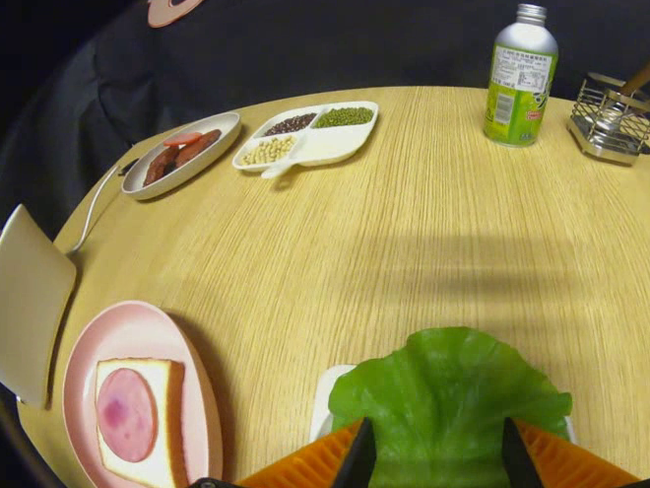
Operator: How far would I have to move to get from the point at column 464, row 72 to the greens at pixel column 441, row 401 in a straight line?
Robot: 63.6 cm
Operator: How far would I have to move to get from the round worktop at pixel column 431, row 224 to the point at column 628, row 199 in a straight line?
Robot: 20.7 cm
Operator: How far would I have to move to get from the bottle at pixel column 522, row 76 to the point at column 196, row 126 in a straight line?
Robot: 53.0 cm
